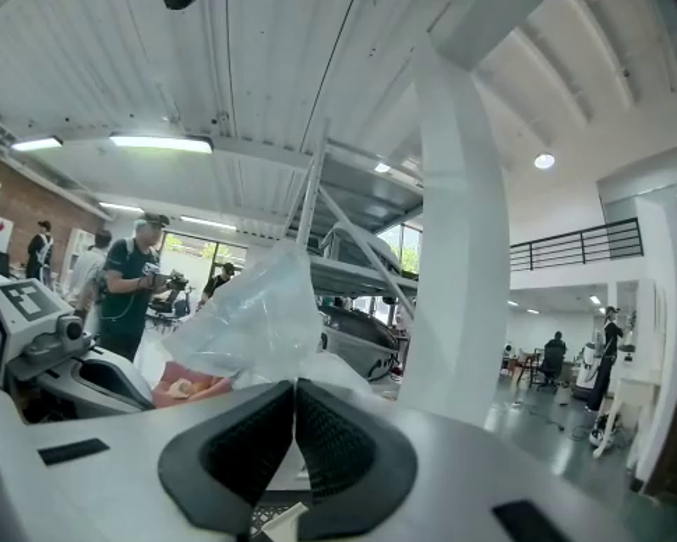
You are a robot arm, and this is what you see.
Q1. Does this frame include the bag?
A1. Yes

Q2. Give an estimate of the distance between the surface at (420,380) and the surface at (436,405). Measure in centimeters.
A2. The distance is about 9.8 centimeters.

